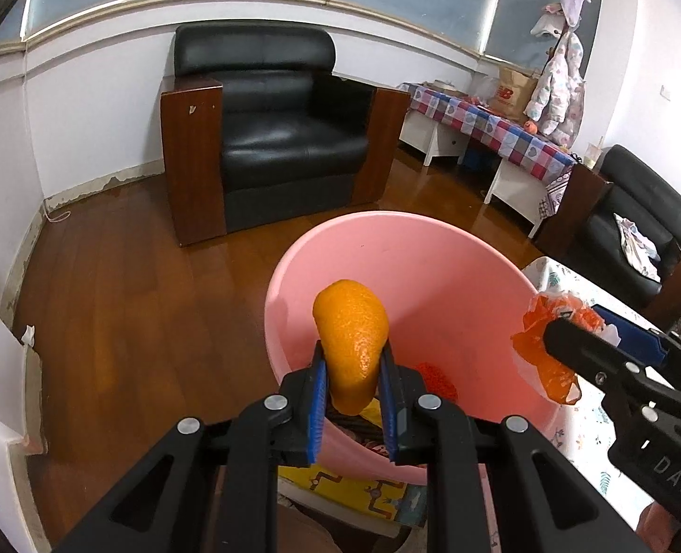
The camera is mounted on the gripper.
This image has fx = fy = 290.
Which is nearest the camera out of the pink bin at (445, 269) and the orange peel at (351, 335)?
The orange peel.
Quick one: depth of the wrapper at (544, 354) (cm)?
Approx. 11cm.
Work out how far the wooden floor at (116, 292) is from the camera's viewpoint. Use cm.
Approx. 73cm.
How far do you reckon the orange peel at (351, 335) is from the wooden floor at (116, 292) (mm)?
Approx. 968mm.
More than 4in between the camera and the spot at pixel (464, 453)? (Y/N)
N.
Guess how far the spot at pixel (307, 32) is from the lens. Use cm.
Approx. 106cm.
